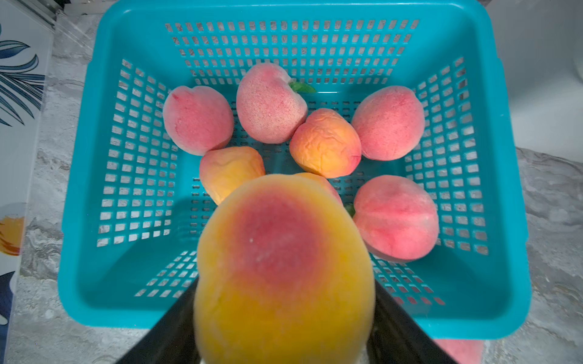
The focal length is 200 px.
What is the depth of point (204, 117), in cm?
21.6
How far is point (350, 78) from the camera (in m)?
0.268
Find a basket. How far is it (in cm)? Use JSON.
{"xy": [140, 206], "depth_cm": 22.0}
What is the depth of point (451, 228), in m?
0.208
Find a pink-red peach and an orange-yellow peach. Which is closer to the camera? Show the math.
Pink-red peach: pixel (389, 116), depth: about 20.0 cm
Orange-yellow peach: pixel (256, 263), depth: about 7.4 cm
Compare the depths: 7.4 < 20.0
Answer: orange-yellow peach
